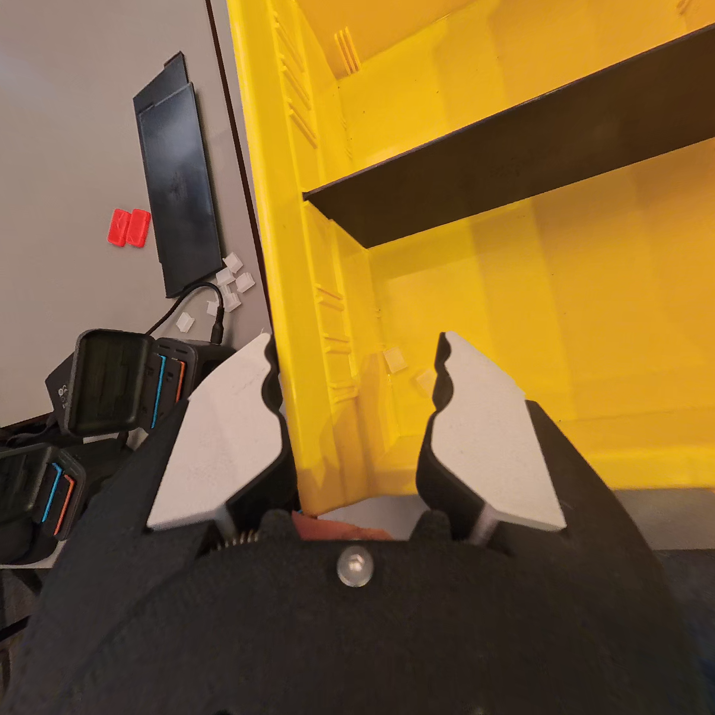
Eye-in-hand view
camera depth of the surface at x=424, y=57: 19 cm
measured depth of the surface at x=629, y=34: 16 cm
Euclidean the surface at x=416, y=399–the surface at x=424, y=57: 22 cm
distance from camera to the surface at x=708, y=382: 15 cm
